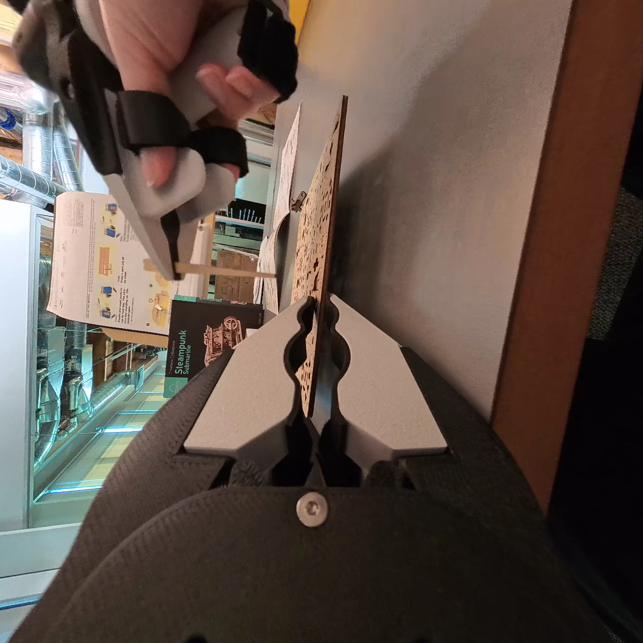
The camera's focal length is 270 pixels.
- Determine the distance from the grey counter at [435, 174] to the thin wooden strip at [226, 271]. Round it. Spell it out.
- Fifteen centimetres.
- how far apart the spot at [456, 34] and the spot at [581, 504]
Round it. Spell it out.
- Twenty centimetres.
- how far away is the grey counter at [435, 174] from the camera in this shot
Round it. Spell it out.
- Ten centimetres.
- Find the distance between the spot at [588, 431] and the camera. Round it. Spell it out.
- Eleven centimetres.
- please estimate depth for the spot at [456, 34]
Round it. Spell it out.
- Ten centimetres.
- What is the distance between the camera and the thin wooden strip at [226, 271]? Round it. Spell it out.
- Twenty centimetres.
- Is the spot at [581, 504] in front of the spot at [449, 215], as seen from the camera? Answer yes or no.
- No.
